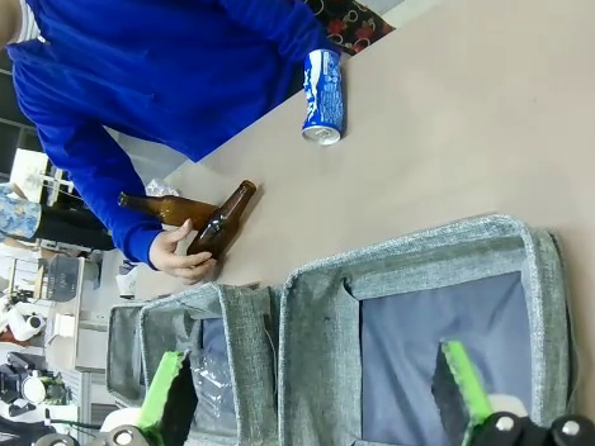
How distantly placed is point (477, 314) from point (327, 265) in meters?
0.156

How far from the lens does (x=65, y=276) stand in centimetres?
225.4

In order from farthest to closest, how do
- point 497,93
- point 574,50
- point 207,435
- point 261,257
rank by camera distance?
point 261,257 > point 207,435 > point 497,93 > point 574,50

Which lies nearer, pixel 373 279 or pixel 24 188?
pixel 373 279

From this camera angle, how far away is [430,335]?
42.5 centimetres

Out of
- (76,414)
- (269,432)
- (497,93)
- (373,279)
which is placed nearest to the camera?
(497,93)

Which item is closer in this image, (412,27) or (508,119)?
(508,119)

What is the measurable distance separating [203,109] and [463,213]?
1.901 feet

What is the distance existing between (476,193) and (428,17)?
0.802ft

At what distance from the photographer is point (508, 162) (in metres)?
0.398

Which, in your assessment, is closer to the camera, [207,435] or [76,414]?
[207,435]

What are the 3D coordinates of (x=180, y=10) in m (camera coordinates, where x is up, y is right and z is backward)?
(0.346, -0.191, -0.673)

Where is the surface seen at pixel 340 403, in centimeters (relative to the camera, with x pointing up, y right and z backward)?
(-20.6, 4.9, -49.1)

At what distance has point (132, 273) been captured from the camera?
10.549 feet

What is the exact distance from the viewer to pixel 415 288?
17.63 inches

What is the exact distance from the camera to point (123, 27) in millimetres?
656

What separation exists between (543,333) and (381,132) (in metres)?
0.339

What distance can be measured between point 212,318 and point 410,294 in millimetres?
424

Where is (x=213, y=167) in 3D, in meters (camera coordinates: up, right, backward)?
(0.111, -0.169, -0.906)

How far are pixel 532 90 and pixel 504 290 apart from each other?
0.632 feet

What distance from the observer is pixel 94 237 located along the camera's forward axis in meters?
4.402

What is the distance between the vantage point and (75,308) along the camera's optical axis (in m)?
2.115

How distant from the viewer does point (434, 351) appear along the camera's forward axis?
0.417 meters
